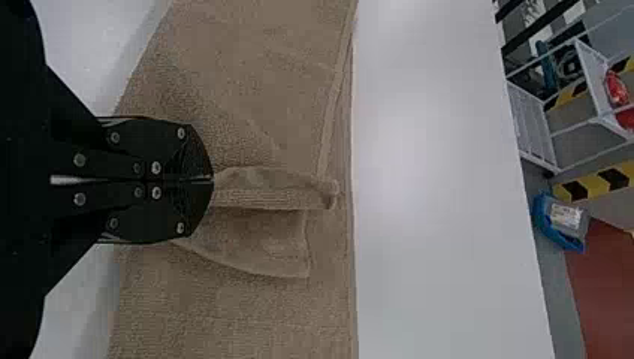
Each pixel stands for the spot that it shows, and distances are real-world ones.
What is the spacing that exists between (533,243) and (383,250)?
0.742ft

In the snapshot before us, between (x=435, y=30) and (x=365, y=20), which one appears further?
(x=435, y=30)

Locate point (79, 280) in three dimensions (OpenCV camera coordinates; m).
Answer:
(-0.144, 0.061, 0.191)

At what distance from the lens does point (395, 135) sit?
0.358m

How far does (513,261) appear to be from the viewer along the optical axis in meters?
0.367

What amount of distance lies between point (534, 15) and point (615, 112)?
6.190ft

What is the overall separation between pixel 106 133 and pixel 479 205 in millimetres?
368

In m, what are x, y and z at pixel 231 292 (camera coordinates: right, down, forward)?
(-0.062, 0.079, 0.222)

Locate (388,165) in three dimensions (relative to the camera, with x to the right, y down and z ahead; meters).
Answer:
(0.068, -0.013, 0.336)

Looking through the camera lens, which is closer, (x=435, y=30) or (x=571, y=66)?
(x=435, y=30)

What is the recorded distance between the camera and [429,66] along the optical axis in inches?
17.22

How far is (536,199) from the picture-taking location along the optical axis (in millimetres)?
1851

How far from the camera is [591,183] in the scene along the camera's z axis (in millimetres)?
1838

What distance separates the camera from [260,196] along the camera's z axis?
23.4 centimetres

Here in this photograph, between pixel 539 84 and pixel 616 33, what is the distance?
1.759 feet

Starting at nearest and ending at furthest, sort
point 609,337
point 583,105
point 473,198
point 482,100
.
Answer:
1. point 473,198
2. point 482,100
3. point 609,337
4. point 583,105

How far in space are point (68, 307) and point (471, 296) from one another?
0.327 meters

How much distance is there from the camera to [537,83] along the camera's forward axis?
246.6 centimetres

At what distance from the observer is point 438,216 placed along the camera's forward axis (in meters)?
0.341

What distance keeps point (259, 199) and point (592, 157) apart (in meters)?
2.247

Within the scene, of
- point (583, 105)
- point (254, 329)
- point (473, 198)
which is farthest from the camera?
point (583, 105)

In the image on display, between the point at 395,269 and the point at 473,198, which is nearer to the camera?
the point at 395,269

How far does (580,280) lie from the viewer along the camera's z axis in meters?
1.803
